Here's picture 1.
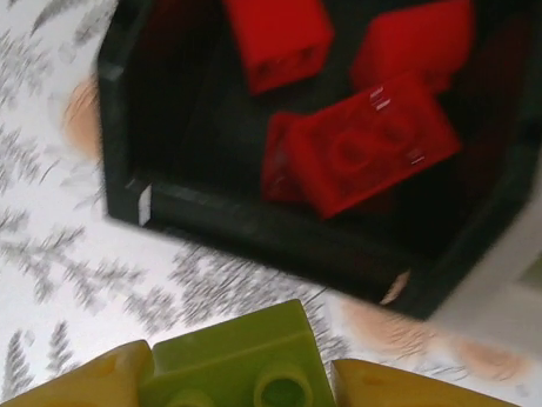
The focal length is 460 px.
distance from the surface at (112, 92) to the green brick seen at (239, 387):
87 millimeters.
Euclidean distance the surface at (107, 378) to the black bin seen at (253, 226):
82 millimeters.
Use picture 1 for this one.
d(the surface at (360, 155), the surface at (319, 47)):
53 millimeters.
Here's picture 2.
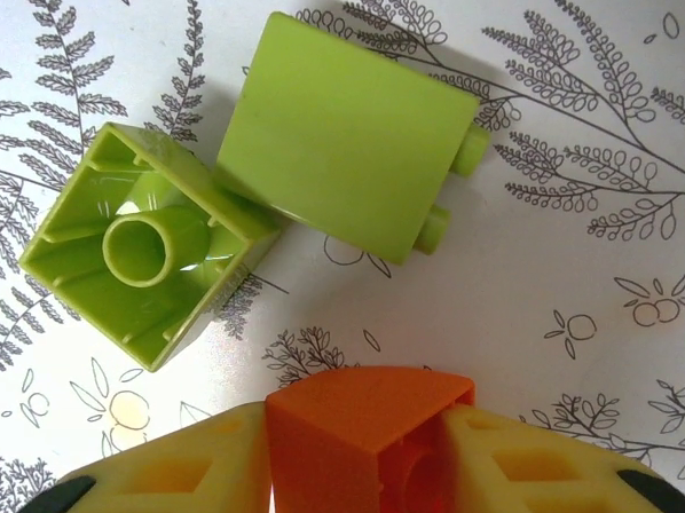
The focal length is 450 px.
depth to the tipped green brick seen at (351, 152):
76 millimeters.
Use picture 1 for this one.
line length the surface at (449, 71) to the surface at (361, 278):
80 millimeters.
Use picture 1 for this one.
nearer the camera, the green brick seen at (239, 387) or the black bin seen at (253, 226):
The green brick.
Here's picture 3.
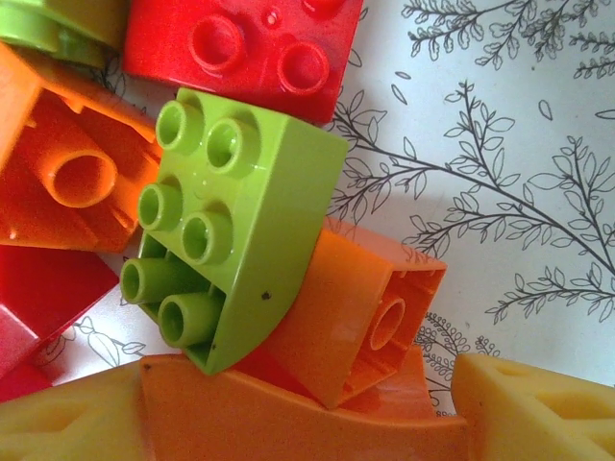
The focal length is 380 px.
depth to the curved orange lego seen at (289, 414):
72 millimeters.
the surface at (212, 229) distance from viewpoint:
61 millimeters.
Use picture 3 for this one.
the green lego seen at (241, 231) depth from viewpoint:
62 millimeters.
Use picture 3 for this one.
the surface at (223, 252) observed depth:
63 millimeters.
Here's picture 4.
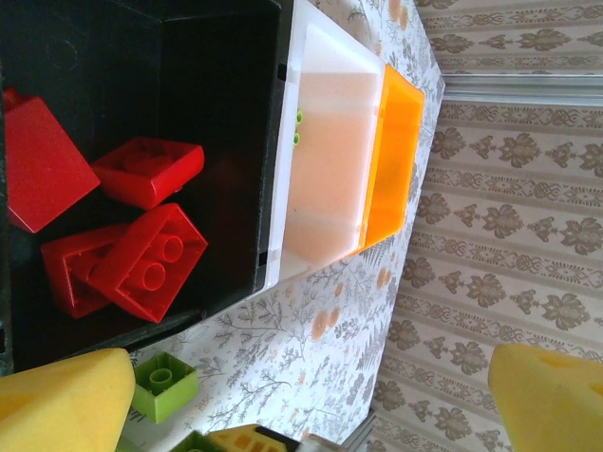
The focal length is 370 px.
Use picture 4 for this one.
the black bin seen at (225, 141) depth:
182 millimeters.
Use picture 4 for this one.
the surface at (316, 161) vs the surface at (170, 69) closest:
The surface at (170, 69).
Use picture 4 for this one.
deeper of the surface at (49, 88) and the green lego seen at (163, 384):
The green lego seen at (163, 384).
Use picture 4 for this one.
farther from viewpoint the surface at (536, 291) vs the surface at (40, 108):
The surface at (536, 291).
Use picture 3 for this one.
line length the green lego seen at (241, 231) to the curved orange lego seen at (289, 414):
38 millimeters.
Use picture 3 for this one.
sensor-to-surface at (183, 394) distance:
75 millimeters.
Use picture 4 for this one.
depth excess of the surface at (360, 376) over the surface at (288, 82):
485 millimeters.
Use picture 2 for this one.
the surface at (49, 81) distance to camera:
97 millimeters.
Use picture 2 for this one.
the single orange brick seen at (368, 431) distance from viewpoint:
76 millimeters.
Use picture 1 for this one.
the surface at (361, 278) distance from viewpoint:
154 millimeters.
